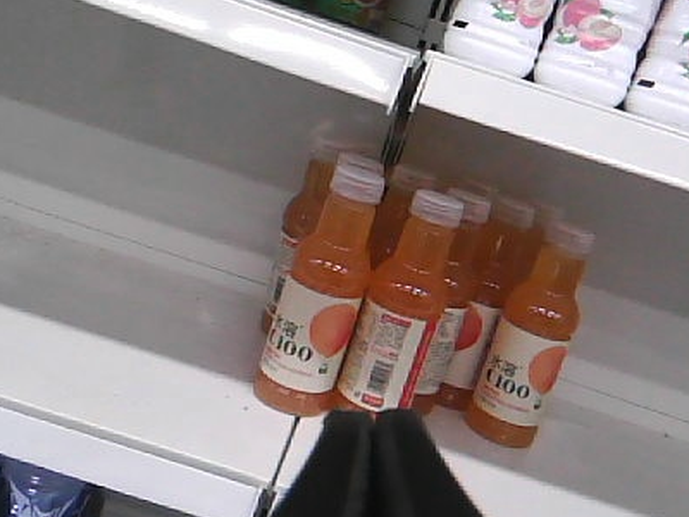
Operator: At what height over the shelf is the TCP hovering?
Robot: 0.255 m
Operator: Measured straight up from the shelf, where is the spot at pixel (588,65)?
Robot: 0.318 m
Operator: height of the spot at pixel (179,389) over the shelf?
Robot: 0.000 m
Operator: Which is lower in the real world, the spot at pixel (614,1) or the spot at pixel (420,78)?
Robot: the spot at pixel (420,78)
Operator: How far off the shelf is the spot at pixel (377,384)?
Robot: 0.045 m
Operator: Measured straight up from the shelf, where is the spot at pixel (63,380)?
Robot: 0.000 m
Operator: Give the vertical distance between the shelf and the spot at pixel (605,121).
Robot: 0.293 m
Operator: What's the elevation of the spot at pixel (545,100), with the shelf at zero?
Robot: 0.294 m
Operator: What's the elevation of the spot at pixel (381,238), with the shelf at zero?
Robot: 0.141 m
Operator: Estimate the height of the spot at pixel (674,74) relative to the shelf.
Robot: 0.330 m
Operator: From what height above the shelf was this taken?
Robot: 0.317 m
